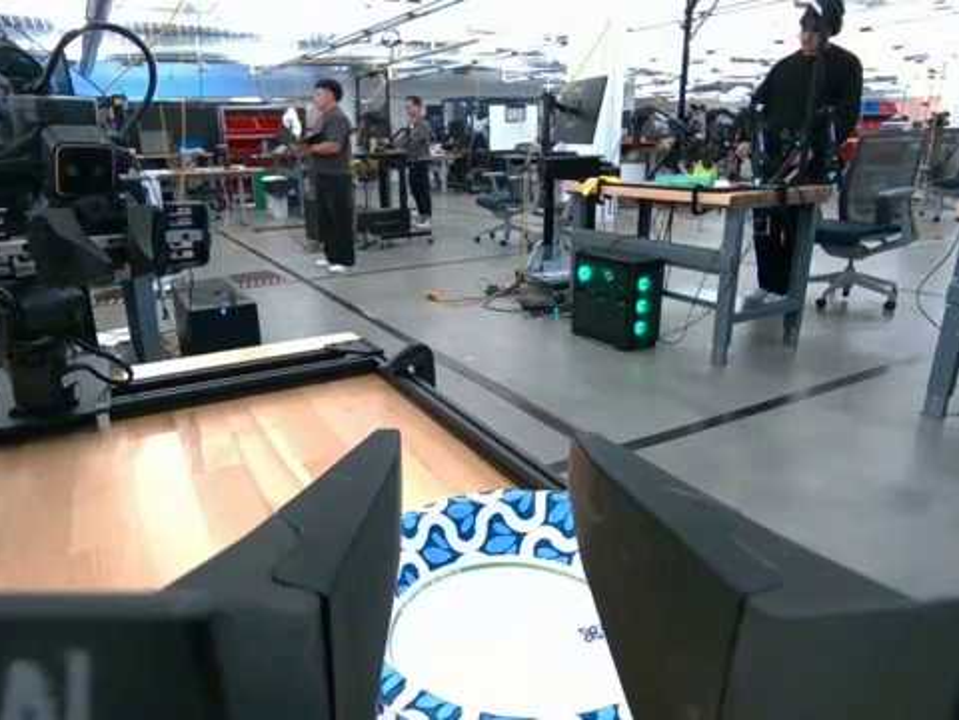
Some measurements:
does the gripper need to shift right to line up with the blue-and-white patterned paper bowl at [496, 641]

Yes.

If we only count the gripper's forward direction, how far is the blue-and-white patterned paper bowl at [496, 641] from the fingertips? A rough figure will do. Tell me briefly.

7 inches in the pointing direction.

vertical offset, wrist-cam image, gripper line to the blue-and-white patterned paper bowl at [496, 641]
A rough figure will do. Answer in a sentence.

Shift 8 inches down to line up.

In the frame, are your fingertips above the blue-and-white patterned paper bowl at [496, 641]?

Yes.

